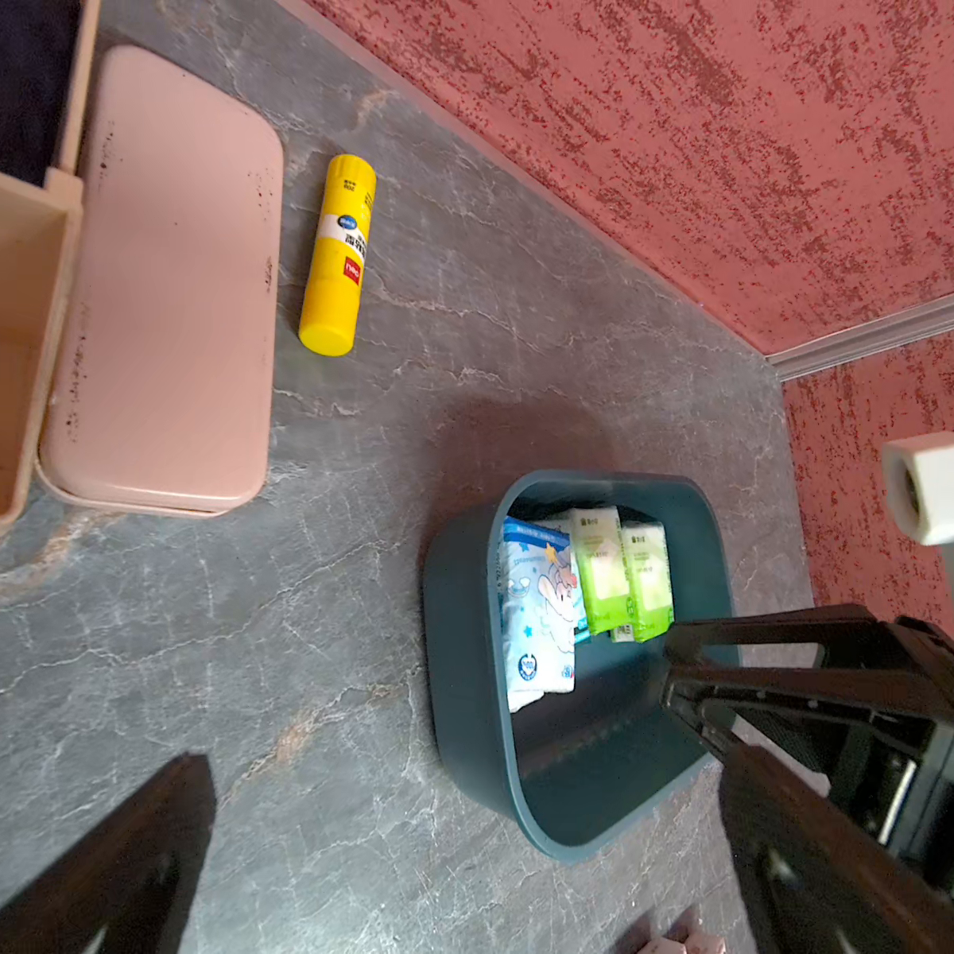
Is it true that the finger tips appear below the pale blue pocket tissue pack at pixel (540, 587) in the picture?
Yes.

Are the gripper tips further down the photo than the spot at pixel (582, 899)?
No.

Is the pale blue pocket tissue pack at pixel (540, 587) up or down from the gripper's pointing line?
The gripper should go down.

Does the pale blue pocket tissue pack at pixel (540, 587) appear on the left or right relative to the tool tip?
That's right.

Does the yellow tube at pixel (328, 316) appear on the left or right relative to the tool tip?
That's left.

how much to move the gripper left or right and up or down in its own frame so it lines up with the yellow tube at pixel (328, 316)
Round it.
The gripper should go 6 centimetres left and 4 centimetres up.

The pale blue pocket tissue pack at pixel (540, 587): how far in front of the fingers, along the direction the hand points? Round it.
Roughly 14 centimetres.

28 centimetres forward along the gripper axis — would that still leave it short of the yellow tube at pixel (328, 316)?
no

